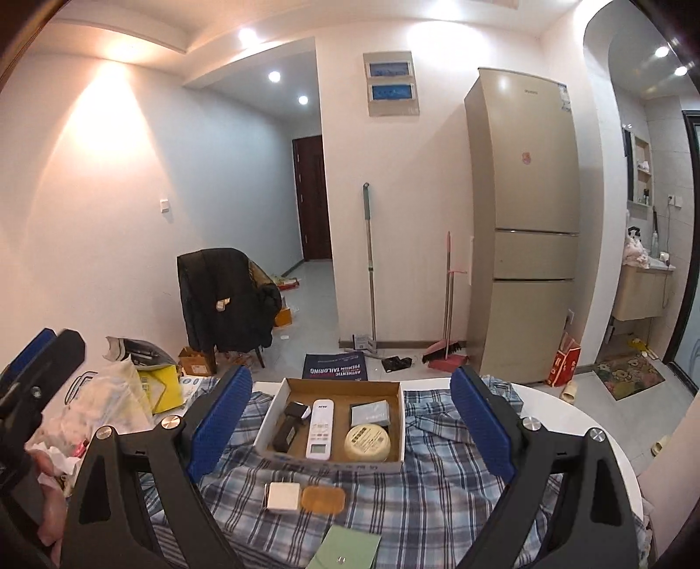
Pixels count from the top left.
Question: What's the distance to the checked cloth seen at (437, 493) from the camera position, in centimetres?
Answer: around 30.0 centimetres

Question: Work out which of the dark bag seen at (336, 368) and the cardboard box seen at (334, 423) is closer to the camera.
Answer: the cardboard box

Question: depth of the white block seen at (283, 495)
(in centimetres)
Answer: around 29.9 centimetres

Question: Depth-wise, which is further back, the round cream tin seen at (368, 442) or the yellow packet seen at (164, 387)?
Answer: the yellow packet

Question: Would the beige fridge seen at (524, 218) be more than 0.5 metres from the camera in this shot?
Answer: yes

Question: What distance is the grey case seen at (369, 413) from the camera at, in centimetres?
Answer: around 43.5 centimetres

